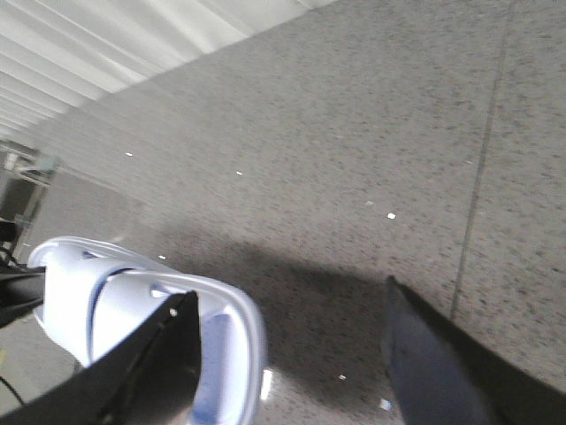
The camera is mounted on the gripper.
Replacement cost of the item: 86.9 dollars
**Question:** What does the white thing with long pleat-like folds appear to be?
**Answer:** A curtain

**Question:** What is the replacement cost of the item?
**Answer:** 86.9 dollars

**Question:** What's the approach-axis offset to the spot at pixel (98,297) from the fingertips in mm?
**Answer:** About 173 mm

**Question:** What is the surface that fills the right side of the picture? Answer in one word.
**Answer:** Floor

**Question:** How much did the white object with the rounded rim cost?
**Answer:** Can't tell from the photo

